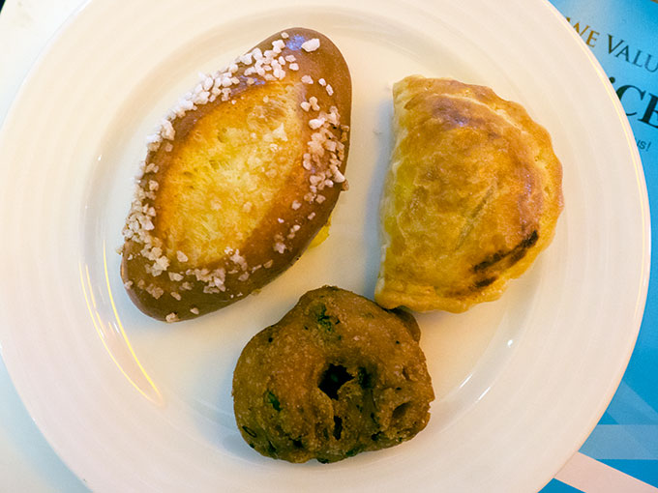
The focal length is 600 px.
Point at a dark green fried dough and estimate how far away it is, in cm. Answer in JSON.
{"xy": [332, 381], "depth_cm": 20.8}
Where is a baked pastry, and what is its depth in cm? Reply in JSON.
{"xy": [240, 176], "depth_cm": 19.8}
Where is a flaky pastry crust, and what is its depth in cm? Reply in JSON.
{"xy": [463, 195], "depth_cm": 19.7}
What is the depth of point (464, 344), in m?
0.228
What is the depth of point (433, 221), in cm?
20.2
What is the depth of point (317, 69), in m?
0.208
